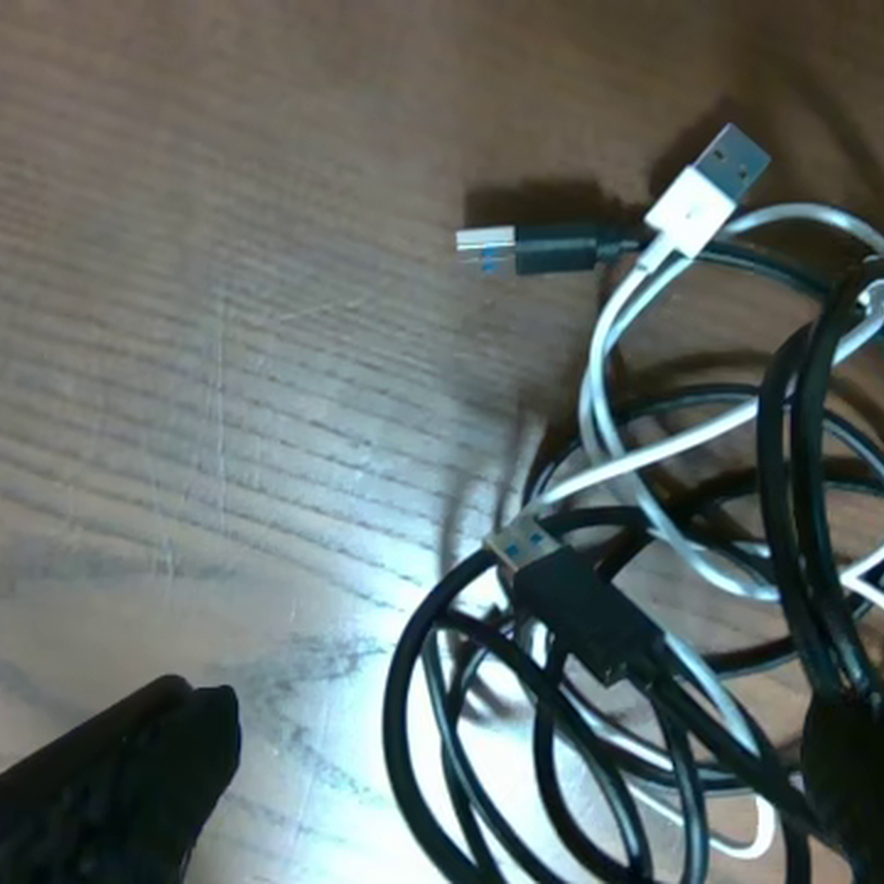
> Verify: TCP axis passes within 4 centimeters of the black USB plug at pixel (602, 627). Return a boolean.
true
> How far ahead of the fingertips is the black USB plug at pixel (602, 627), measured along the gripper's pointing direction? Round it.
0.04 meters
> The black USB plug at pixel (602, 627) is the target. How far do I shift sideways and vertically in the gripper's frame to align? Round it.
0.01 meters right and 0.02 meters down
